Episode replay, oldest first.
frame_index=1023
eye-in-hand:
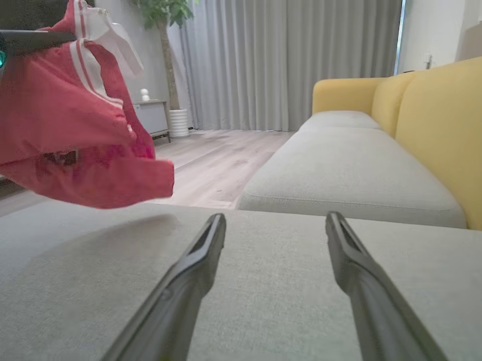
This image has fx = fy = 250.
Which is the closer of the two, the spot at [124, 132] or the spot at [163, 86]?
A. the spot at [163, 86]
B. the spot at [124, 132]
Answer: B
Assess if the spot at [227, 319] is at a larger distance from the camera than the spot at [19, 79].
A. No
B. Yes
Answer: A
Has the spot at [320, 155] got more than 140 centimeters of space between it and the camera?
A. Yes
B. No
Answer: B
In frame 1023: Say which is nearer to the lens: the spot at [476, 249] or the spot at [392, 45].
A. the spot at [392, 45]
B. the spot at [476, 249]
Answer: B
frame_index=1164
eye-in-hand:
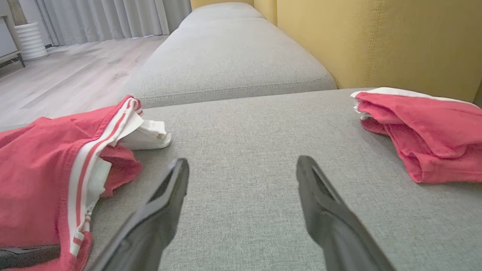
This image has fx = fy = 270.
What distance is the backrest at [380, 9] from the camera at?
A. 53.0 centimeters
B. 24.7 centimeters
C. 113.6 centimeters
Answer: A
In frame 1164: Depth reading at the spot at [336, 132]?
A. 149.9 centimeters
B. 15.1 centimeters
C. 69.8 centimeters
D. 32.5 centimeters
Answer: D
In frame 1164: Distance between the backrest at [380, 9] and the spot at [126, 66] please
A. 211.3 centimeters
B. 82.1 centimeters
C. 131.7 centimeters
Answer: A
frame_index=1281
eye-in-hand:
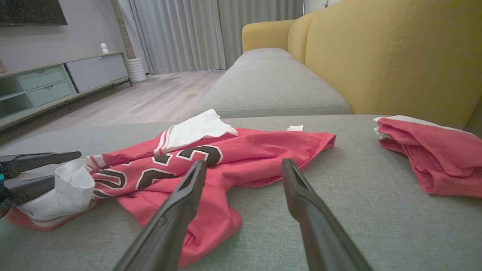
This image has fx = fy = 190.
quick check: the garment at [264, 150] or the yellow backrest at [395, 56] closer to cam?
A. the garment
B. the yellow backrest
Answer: A
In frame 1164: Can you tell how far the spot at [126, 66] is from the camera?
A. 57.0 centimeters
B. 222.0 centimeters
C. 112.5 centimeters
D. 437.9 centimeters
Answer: B
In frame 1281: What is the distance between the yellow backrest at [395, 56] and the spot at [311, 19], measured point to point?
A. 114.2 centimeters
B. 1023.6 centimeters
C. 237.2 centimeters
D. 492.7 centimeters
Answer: A
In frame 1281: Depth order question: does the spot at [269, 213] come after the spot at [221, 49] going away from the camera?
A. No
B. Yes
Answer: A
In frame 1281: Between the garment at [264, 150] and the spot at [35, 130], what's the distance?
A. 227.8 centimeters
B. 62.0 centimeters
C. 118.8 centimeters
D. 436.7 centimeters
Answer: A
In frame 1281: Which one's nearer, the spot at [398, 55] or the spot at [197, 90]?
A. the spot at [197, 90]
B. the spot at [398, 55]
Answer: B
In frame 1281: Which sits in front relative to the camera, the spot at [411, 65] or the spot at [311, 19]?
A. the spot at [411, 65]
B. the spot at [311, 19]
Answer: A
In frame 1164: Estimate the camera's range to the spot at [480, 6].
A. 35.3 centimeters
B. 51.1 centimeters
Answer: B
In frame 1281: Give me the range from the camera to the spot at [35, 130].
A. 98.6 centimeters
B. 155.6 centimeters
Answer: B
